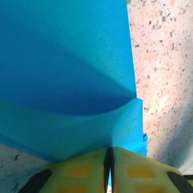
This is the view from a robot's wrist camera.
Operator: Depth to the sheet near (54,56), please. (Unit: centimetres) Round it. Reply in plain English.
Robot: The camera sees the sheet near (54,56) at a depth of 6 centimetres.
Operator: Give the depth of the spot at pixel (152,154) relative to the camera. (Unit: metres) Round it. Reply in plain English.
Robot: The distance from the camera to the spot at pixel (152,154) is 0.13 metres.
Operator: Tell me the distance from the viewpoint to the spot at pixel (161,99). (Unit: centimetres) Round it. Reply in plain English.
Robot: Relative to the camera, the spot at pixel (161,99) sits at a depth of 11 centimetres.
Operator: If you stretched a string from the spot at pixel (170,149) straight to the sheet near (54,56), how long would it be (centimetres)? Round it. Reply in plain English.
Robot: In the real scene, the spot at pixel (170,149) and the sheet near (54,56) are separated by 15 centimetres, point to point.
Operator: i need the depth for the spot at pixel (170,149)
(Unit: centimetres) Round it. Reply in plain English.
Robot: Looking through the camera, the spot at pixel (170,149) is about 15 centimetres away.
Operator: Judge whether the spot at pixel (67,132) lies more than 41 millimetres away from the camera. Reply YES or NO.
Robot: YES
